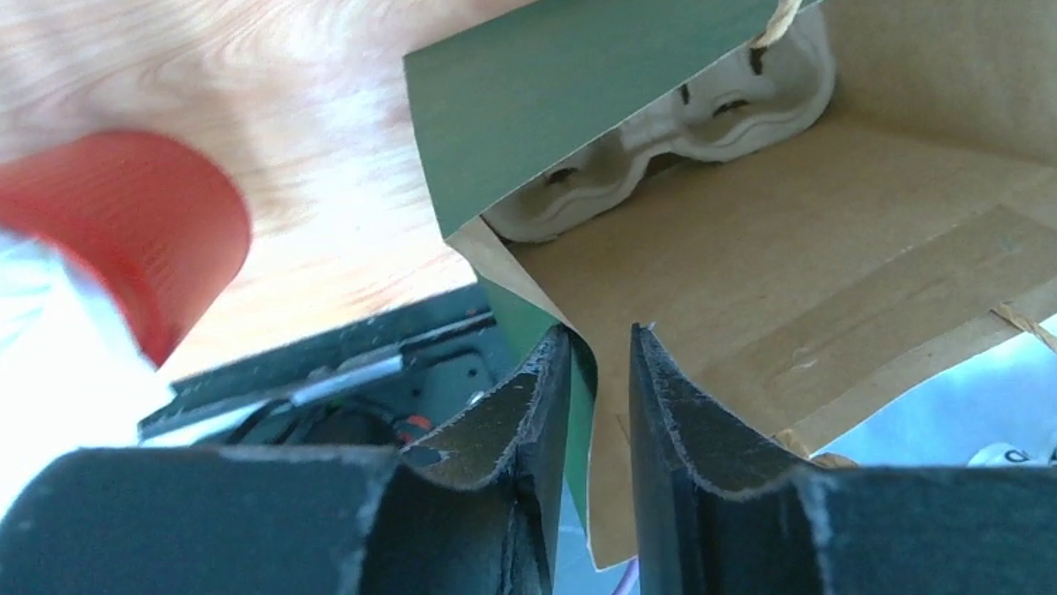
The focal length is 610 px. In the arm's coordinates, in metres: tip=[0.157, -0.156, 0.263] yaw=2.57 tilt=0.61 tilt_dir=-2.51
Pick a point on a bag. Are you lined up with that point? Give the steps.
Bag: pixel (984, 178)
Going straight down, the gripper lands at: (500, 162)
Error right in the picture: about 0.211 m
Error up in the picture: about 0.014 m, after correcting for the viewing angle (in raw pixels, the point is below the landing spot)
Picture right, in the arm's axes = (cos(yaw), sin(yaw)) = (cos(2.57), sin(2.57)) = (-0.841, 0.541)
Picture up, in the arm's axes = (-sin(yaw), cos(yaw)) = (-0.541, -0.841)
Move = error right * picture right + error up * picture up = 0.211 * (-0.841, 0.541) + 0.014 * (-0.541, -0.841) = (-0.185, 0.102) m
New position = tip + move = (0.157, -0.156) + (-0.185, 0.102) = (-0.028, -0.054) m
Distance to move = sqrt((-0.185)^2 + 0.102^2) = 0.211 m
Lined up (within 0.02 m)? 0.211 >= 0.02, so no
